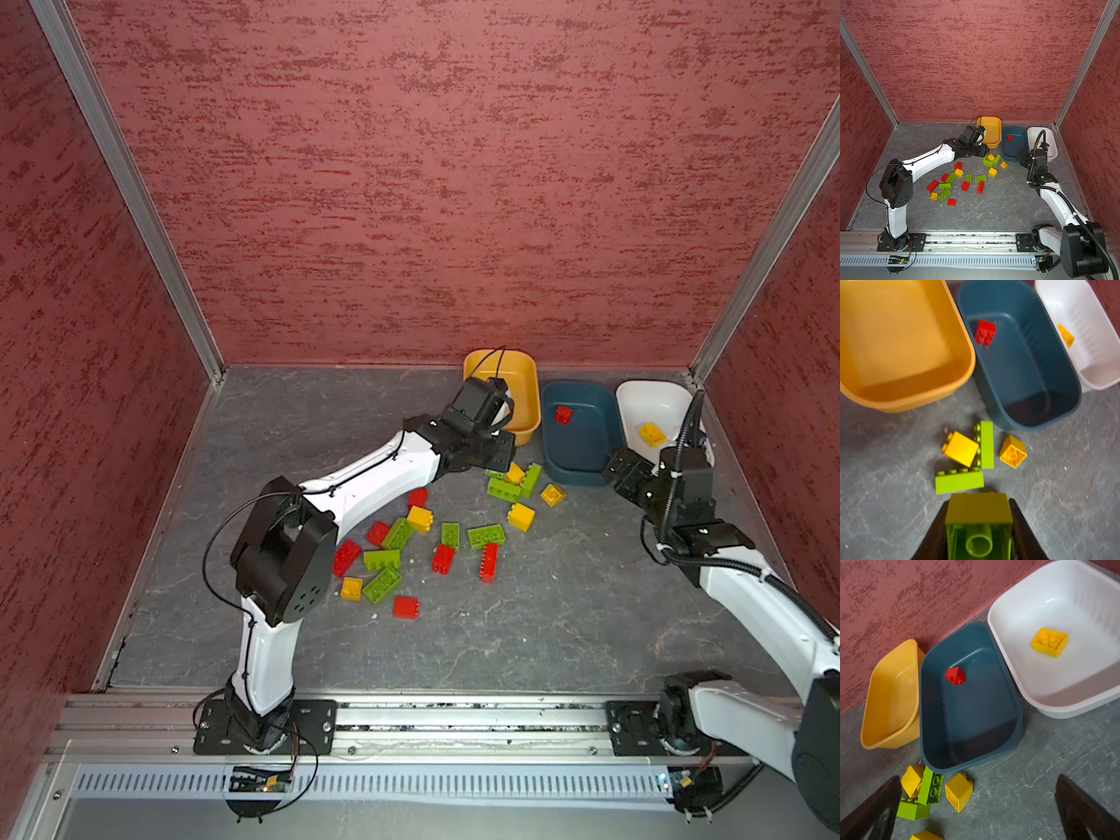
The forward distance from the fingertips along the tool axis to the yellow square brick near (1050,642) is 8.3 in.
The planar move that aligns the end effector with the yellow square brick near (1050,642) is 5.0 in right and 1.7 in up.
